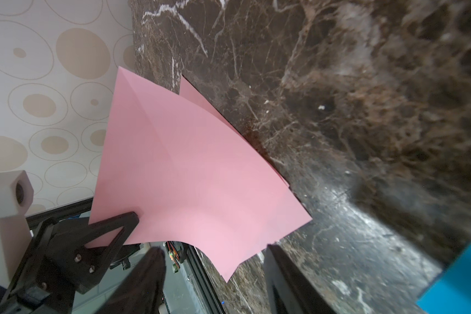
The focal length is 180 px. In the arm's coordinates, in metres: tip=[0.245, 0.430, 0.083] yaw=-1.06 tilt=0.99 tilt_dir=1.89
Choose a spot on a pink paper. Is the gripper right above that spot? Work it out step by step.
Pink paper: at (183, 172)
Where the gripper would land: (294, 209)
Error right in the image ≈ -0.104 m
Error up in the image ≈ -0.002 m
Image right, in the arm's axes = (cos(yaw), sin(yaw)) = (cos(-1.06), sin(-1.06)) = (0.489, -0.872)
Image up, in the arm's axes = (-sin(yaw), cos(yaw)) = (0.872, 0.489)
Move = error right × image right + error up × image up = -0.104 × (0.489, -0.872) + (-0.002) × (0.872, 0.489) = (-0.053, 0.090) m
Target = tip + move = (0.245, 0.430) + (-0.053, 0.090) = (0.192, 0.520) m
Length of the move = √((-0.053)² + 0.090²) = 0.104 m
Lined up (within 0.02 m)? 0.104 ≥ 0.02, so no
